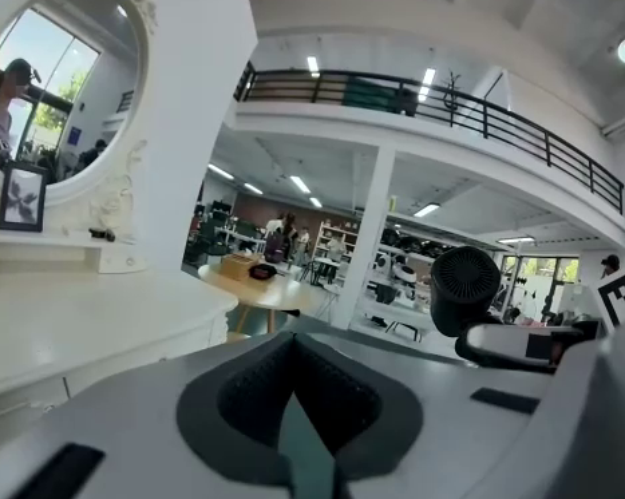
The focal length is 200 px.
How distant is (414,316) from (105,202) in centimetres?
353.4

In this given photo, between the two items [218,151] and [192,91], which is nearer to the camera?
[192,91]

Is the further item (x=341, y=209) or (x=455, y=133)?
(x=341, y=209)

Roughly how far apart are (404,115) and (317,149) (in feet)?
4.871

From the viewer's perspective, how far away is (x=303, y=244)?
4.771m

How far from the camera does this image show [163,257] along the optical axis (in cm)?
74.2

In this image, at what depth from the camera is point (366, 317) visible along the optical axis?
320.0 cm

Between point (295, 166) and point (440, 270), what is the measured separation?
13.944 feet

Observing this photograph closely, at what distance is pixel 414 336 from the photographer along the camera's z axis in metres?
3.130

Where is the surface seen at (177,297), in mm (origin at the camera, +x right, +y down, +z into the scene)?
(-369, 140, 481)

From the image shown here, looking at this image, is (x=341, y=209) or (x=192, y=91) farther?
(x=341, y=209)

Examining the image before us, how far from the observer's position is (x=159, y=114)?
493 mm

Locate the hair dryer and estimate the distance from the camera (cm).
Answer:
[466, 289], 17.6 cm

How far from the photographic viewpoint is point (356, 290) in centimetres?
250.7

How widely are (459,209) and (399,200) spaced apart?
52.12 inches

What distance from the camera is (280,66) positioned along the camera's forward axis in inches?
124.34

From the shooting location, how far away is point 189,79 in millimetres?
535

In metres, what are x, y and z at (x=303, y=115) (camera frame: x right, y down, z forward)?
(-0.101, -1.893, 2.504)
